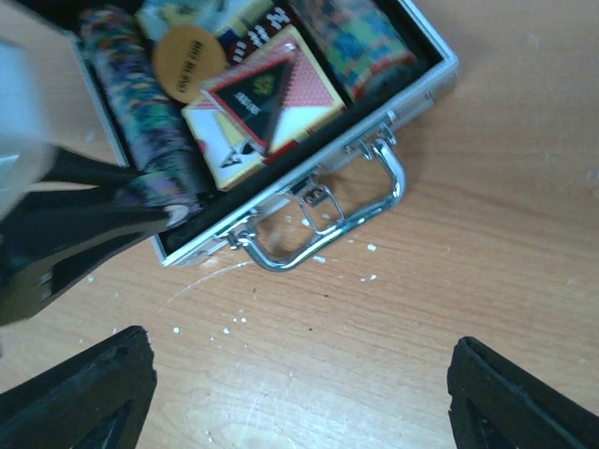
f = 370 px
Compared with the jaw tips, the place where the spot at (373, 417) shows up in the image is lower.
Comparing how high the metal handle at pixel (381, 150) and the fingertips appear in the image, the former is higher.
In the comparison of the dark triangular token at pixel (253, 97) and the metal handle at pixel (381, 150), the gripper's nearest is the metal handle.
